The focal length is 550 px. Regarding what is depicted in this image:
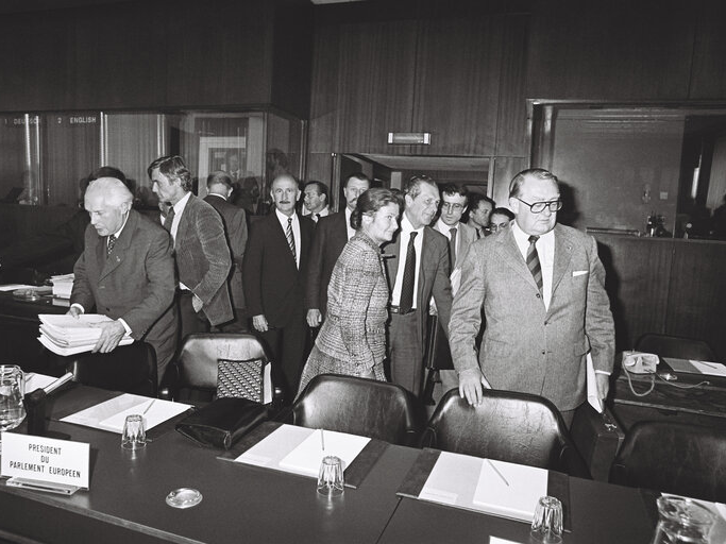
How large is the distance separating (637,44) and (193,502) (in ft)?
15.8

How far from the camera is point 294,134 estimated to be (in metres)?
6.06

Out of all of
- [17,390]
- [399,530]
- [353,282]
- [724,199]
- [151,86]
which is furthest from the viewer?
[151,86]

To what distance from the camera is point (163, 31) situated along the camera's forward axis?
5769 millimetres

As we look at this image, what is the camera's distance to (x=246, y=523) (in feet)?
4.27

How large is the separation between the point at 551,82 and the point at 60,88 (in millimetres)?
5325

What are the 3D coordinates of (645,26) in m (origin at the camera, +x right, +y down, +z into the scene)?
(2.28, -1.99, 4.52)

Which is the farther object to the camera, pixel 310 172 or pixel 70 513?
pixel 310 172

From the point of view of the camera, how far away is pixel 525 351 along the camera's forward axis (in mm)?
2365

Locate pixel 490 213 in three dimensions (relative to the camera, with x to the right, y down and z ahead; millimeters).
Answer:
(1199, -555, 5234)

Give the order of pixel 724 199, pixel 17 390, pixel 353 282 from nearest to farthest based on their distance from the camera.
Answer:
pixel 17 390 → pixel 353 282 → pixel 724 199

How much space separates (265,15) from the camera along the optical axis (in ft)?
17.5

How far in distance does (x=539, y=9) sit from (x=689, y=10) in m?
1.14

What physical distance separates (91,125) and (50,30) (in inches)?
45.3

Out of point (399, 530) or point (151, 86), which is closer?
point (399, 530)

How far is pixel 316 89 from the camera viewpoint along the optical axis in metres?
6.11

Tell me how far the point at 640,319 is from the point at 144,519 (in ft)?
15.5

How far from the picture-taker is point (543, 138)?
17.4 ft

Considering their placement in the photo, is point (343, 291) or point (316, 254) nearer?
point (343, 291)

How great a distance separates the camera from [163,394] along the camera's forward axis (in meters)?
2.53

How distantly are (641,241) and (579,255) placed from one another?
2.93 m

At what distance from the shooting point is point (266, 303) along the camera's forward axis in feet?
13.5

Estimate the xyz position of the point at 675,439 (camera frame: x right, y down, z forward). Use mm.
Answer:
(1044, 560, 1872)
